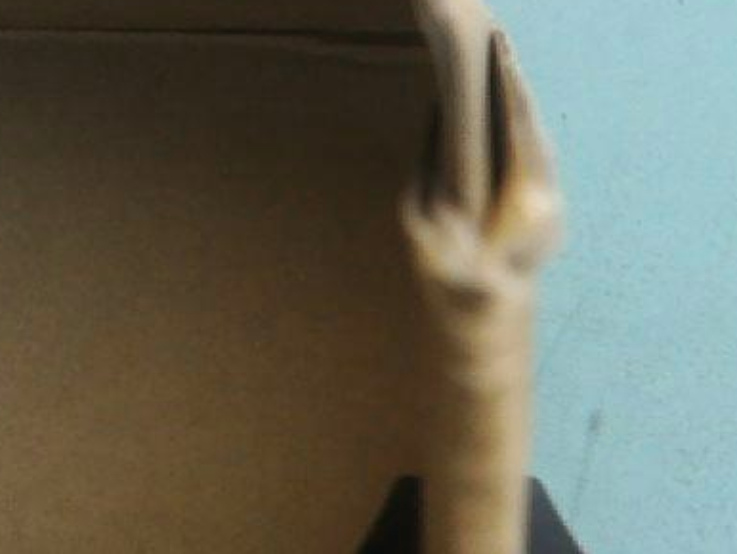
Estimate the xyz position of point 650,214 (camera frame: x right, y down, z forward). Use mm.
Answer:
(130, -29, 428)

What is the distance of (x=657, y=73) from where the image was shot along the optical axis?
17.67 inches

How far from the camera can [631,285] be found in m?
0.418

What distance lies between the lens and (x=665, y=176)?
43.3 centimetres

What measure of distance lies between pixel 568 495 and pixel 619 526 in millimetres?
25

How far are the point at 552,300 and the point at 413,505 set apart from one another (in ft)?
1.044

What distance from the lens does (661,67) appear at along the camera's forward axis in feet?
1.475

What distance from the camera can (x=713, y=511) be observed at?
0.388m

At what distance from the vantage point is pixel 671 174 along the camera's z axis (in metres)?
0.433

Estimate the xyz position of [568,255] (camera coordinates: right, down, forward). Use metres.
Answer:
(0.091, -0.010, 0.423)

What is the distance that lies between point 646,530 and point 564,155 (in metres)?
0.173

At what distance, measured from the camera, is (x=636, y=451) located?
0.396 meters

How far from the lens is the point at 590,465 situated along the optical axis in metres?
0.395

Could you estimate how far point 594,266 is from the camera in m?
0.421

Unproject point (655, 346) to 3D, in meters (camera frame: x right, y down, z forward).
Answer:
(0.128, 0.031, 0.410)
